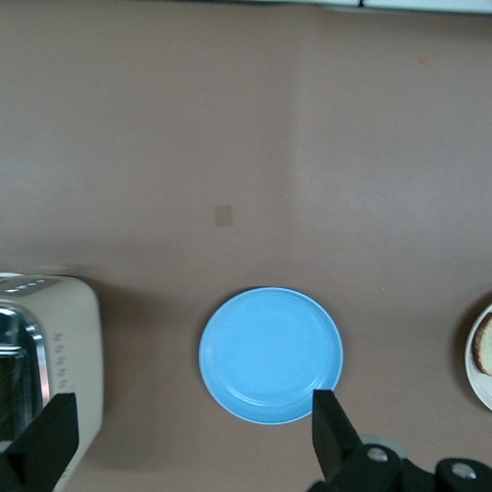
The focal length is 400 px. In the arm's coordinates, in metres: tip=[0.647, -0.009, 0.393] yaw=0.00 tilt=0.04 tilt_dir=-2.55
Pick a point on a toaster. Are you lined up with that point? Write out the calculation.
Toaster: pixel (25, 332)
Where the gripper would land: (225, 262)
Gap right in the image ≈ -0.193 m
Gap up in the image ≈ -0.041 m
Image right, in the arm's axes = (cos(yaw), sin(yaw)) = (cos(0.00), sin(0.00)) = (1.000, 0.000)
Image up, in the arm's axes = (-sin(yaw), cos(yaw)) = (0.000, 1.000)
Move = gap right × image right + gap up × image up = -0.193 × (1.000, 0.000) + (-0.041) × (0.000, 1.000) = (-0.193, -0.041) m
New position = tip + move = (0.647, -0.009) + (-0.193, -0.041) = (0.454, -0.050) m
Length of the move = √((-0.193)² + (-0.041)²) = 0.197 m
Lined up (within 0.02 m)? 0.197 ≥ 0.02, so no
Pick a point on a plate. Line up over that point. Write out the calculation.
Plate: pixel (271, 347)
Where the gripper would land: (225, 262)
Gap right in the image ≈ 0.064 m
Gap up in the image ≈ -0.123 m
Image right, in the arm's axes = (cos(yaw), sin(yaw)) = (cos(0.00), sin(0.00)) = (1.000, 0.000)
Image up, in the arm's axes = (-sin(yaw), cos(yaw)) = (0.000, 1.000)
Move = gap right × image right + gap up × image up = 0.064 × (1.000, 0.000) + (-0.123) × (0.000, 1.000) = (0.064, -0.123) m
New position = tip + move = (0.647, -0.009) + (0.064, -0.123) = (0.711, -0.132) m
Length of the move = √(0.064² + (-0.123)²) = 0.139 m
Lined up before the move (within 0.02 m)? 0.139 ≥ 0.02, so no
